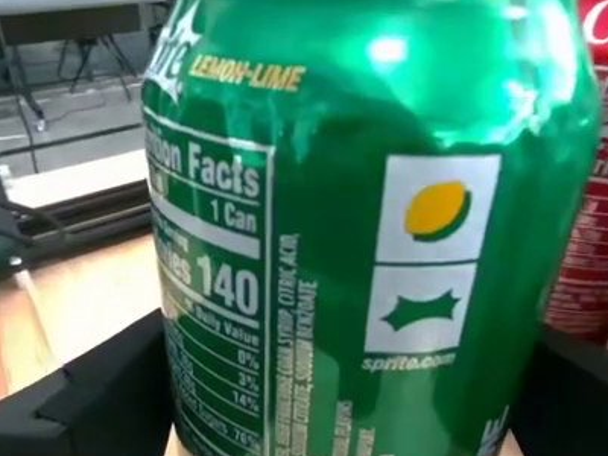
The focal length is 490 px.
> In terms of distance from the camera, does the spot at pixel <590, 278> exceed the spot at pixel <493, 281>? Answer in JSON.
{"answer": true}
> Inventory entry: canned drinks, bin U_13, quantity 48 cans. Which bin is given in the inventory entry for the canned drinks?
The canned drinks are listed in bin U_13.
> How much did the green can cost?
The photo can't tell.
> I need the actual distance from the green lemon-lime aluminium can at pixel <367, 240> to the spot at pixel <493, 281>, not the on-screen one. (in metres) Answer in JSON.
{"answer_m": 0.02}
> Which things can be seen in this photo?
A green soda can, part of a red can behind it, dark gripper fingers, a light wooden surface and some stands in the background.
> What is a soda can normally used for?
Holding a drink.
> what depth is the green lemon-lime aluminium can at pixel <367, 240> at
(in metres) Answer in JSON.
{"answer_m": 0.06}
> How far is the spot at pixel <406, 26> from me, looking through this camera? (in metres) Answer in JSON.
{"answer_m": 0.06}
